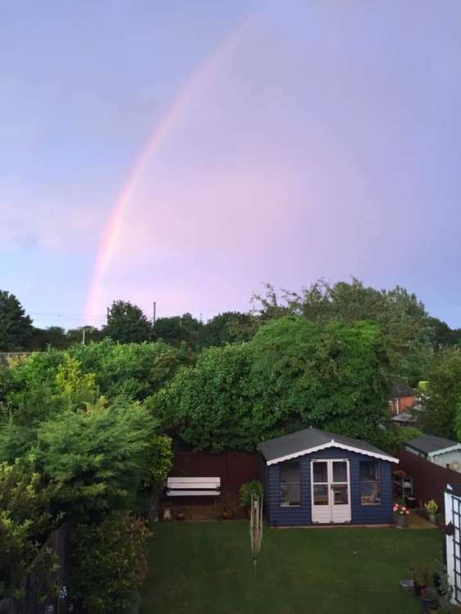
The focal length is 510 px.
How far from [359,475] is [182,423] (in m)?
7.72

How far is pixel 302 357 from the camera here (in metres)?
20.9

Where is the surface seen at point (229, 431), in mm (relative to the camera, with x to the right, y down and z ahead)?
(-34, 5207, 21234)

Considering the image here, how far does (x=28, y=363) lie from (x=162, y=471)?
11.8 m

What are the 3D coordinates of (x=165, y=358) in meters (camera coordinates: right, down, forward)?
(-3.39, 2.68, 26.52)

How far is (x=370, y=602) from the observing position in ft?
34.5

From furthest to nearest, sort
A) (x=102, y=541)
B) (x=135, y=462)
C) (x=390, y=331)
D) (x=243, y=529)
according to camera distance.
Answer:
1. (x=390, y=331)
2. (x=243, y=529)
3. (x=135, y=462)
4. (x=102, y=541)

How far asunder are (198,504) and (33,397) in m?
8.91

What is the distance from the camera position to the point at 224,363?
71.2 feet

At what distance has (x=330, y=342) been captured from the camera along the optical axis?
20.8 metres

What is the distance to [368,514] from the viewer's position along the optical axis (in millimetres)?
16953

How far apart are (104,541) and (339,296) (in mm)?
34561

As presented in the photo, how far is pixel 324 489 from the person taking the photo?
17.1 metres

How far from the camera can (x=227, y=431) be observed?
2119 centimetres

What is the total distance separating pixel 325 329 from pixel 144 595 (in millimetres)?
13499

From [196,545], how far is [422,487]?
9249mm

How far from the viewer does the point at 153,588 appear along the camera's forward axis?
37.2ft

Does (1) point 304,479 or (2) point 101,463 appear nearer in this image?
(2) point 101,463

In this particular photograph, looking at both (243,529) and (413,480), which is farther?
(413,480)

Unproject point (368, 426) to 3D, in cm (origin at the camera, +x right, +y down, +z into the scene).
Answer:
(568, 492, 2089)

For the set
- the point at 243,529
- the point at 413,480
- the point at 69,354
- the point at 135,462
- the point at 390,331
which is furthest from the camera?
the point at 390,331

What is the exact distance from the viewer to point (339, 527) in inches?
654

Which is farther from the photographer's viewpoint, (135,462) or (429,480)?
(429,480)
